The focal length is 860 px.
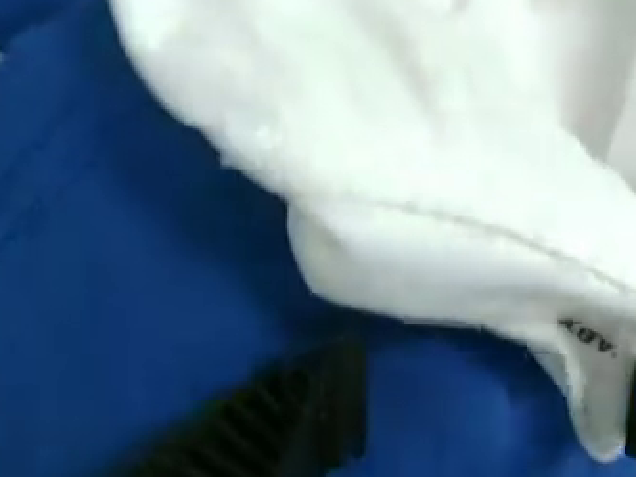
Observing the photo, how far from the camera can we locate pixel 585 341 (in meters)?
0.133

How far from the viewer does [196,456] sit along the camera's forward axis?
10.4cm

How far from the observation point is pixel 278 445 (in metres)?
0.108

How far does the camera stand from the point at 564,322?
13.3 centimetres

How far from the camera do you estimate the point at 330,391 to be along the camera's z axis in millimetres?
122

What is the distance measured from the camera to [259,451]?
10.7cm

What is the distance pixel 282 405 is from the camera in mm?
116

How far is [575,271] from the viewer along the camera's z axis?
124mm
